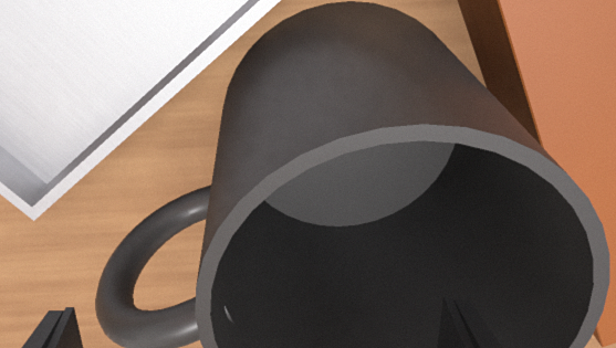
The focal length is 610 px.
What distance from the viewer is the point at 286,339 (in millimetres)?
157

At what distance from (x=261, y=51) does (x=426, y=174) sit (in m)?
0.07

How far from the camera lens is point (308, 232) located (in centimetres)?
21.2

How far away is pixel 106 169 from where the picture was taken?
20.7 cm

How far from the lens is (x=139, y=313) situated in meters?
0.14

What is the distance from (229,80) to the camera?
0.20 meters

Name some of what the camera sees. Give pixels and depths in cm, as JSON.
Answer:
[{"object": "mug", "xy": [366, 234], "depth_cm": 21.3}]

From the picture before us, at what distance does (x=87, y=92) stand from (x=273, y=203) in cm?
7.2

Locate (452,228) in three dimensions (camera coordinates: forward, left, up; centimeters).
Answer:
(18.9, -4.4, -1.7)

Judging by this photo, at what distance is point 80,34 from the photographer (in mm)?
182

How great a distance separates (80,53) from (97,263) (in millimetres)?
82

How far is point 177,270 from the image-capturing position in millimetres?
229

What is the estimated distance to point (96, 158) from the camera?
18.4 centimetres

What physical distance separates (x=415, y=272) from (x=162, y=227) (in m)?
0.08

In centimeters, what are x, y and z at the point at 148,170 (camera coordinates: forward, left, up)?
(20.8, 5.5, 0.1)
